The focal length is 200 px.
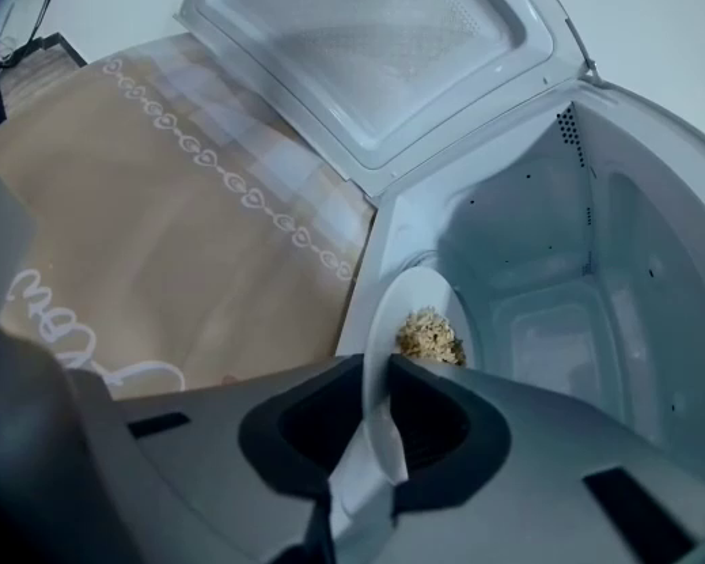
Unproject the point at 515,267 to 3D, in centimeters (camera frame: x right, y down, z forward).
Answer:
(24.0, -1.7, 24.8)

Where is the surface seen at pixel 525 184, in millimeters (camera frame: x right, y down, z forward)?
(174, -97, 150)

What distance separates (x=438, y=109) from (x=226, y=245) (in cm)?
19.4

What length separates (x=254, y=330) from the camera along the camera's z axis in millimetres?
136

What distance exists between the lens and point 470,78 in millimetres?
94

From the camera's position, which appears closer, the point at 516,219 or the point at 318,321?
the point at 318,321

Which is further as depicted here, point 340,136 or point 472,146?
point 340,136

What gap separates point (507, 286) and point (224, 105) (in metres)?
0.43

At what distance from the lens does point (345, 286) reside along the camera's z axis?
7.45 inches

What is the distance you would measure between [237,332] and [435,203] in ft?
0.68

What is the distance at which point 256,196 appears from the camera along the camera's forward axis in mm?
151

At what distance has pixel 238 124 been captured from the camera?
14.4 cm

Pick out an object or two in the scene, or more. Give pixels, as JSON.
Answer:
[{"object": "plate", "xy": [400, 318]}, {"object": "food", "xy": [428, 336]}]

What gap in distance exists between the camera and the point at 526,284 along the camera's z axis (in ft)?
0.84

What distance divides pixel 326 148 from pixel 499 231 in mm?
227

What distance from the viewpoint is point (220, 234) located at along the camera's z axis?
131mm

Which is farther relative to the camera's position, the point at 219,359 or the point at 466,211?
the point at 466,211

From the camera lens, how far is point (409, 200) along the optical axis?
7.67 inches
